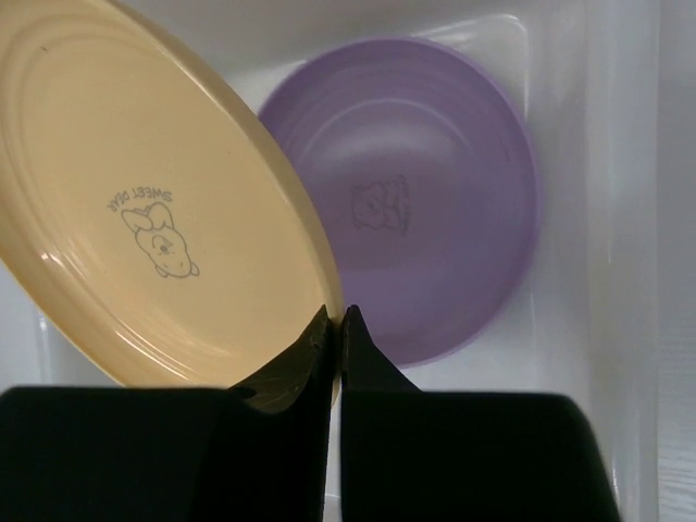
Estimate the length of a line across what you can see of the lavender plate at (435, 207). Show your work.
Actual size ≈ 18.9 cm
Edge pixels: (355, 43), (487, 323)
Size in the image = √((487 - 355)² + (323 - 43)²) = 310 px
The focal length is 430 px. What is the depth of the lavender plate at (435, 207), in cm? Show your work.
Depth = focal length · actual size / size in the image = 430 · 18.9 / 310 = 26.2 cm
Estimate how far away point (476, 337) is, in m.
0.26
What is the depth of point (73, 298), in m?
0.21
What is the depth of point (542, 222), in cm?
24.8
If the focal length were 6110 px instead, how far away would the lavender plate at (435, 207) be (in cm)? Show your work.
Depth = focal length · actual size / size in the image = 6110 · 18.9 / 310 = 372.5 cm
